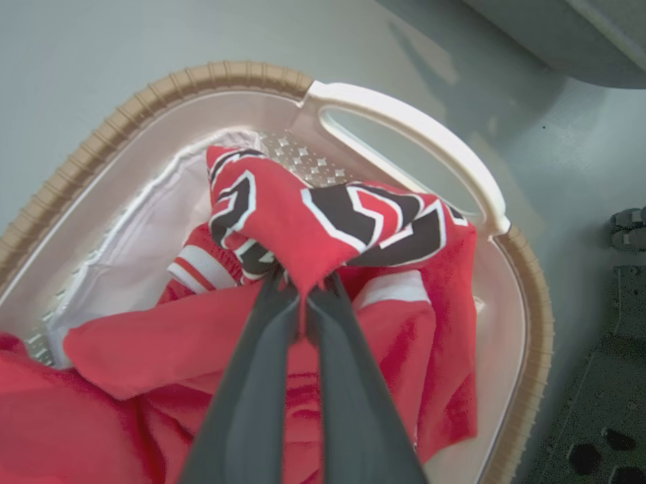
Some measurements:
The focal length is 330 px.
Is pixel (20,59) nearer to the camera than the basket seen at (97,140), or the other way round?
The basket seen at (97,140).
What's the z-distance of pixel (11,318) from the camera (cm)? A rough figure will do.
13 cm.
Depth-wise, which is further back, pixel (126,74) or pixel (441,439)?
Pixel (126,74).
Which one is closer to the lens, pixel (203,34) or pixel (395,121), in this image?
Pixel (395,121).
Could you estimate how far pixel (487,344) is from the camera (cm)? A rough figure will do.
19 cm.
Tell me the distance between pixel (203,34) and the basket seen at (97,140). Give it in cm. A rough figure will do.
21 cm.
